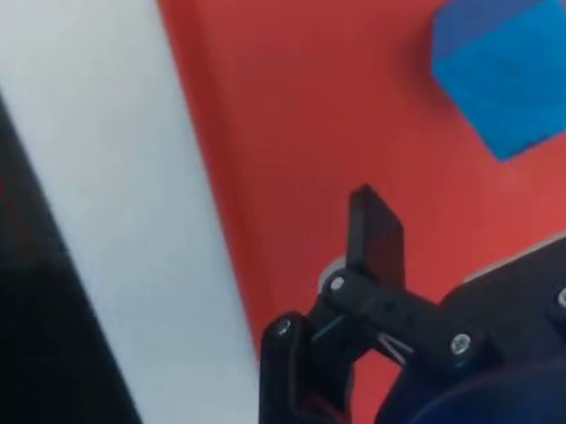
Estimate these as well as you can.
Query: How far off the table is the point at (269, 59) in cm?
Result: It's 0.0 centimeters up.
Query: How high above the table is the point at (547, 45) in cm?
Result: It's 5.3 centimeters up.
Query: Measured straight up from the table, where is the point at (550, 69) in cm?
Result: Its height is 5.2 centimeters.
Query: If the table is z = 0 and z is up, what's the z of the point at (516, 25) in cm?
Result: Its height is 5.2 centimeters.
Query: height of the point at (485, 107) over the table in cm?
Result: Its height is 5.1 centimeters.
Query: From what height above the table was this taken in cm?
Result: The camera is at 31.4 centimeters.
